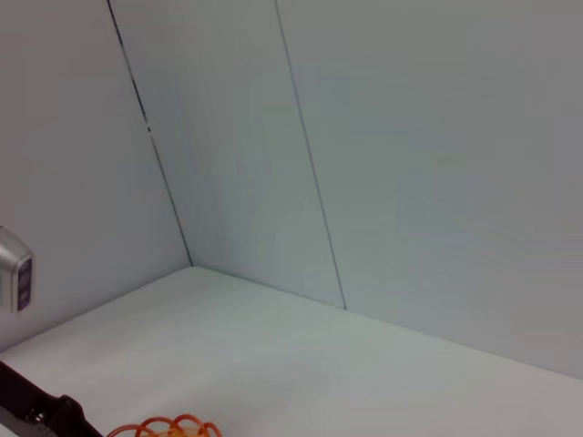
depth to the spot at pixel (455,314) - 53.3 centimetres.
depth order the spot at pixel (465,193) vs the spot at pixel (278,268) - farther - The spot at pixel (278,268).
distance between the spot at pixel (278,268) and the spot at pixel (465,193) - 34.9 centimetres.
estimated 3D distance, the spot at pixel (314,233) to the spot at pixel (145,228) - 39.1 centimetres.
the spot at pixel (145,228) depth estimate - 93.5 centimetres.
depth of the spot at pixel (466,386) - 48.5 centimetres.
